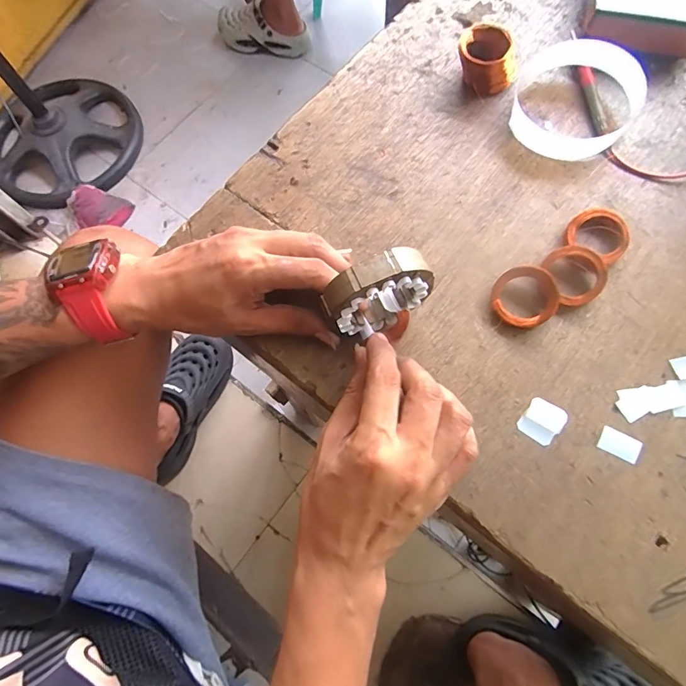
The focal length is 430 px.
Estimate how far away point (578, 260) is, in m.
0.307
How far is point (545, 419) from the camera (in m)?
0.290
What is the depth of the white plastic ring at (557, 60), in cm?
36.1
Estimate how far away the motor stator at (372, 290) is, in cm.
28.0
